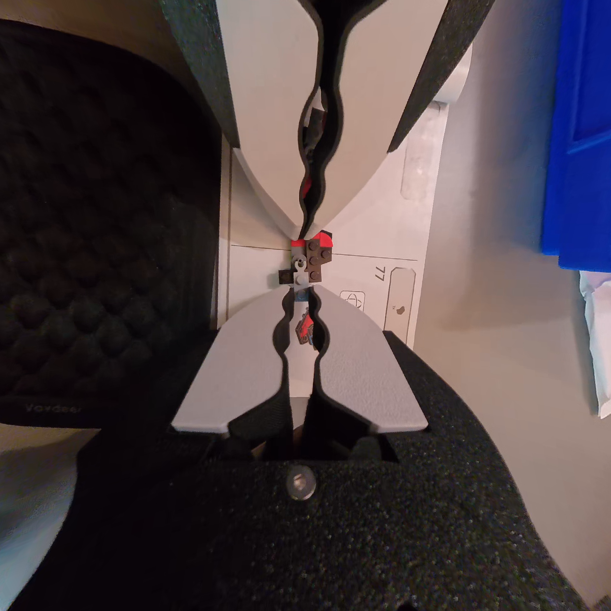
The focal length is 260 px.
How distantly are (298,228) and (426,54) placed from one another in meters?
0.07

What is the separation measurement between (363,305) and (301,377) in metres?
0.06

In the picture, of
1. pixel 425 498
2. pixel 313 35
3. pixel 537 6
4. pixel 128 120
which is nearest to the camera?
pixel 425 498

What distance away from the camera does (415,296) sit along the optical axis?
6.60 inches

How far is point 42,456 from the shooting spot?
148 millimetres

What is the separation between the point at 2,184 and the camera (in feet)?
0.36

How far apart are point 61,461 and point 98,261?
125 mm

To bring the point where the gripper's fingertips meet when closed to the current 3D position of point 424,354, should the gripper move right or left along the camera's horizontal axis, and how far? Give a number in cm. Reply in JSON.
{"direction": "right", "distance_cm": 8.3}

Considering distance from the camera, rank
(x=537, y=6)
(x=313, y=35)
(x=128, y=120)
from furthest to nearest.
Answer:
1. (x=537, y=6)
2. (x=128, y=120)
3. (x=313, y=35)

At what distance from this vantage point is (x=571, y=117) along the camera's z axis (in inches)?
5.29

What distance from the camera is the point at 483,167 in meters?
0.16

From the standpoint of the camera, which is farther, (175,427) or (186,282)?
(186,282)

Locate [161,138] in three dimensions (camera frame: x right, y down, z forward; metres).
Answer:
(-0.066, -0.077, 0.118)

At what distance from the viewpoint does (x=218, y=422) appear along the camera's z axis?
0.06 metres

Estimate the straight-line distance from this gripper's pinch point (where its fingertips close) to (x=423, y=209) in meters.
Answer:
0.09

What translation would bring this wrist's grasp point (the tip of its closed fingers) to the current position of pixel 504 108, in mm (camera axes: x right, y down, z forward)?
(123, -111, 13)

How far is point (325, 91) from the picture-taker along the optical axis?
0.09 m

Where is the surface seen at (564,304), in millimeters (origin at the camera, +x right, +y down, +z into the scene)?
(189, -1, 187)

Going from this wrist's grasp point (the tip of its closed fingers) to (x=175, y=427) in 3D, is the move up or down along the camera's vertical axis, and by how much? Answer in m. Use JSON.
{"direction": "down", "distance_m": 0.040}

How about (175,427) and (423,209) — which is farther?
(423,209)

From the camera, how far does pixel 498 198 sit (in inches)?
6.52

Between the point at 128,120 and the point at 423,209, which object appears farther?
the point at 423,209

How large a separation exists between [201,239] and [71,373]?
0.09 metres

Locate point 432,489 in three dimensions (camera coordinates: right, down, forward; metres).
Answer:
(0.024, 0.035, 0.049)

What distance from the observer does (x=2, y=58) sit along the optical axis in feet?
0.34

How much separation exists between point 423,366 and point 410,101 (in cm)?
8.9

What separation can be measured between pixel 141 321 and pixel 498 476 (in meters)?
0.14
